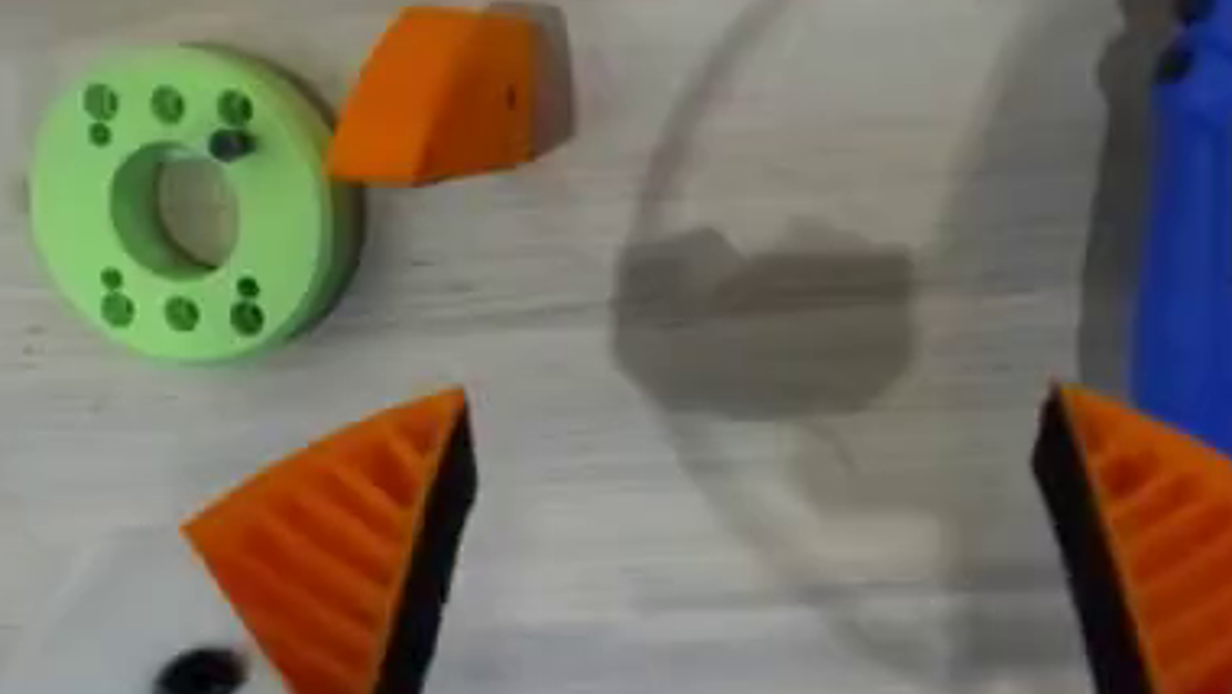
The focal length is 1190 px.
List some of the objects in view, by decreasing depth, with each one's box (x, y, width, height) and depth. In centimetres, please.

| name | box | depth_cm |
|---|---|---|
| green plastic ring | [29, 45, 334, 318] | 32.6 |
| orange plastic block | [327, 6, 211, 182] | 26.0 |

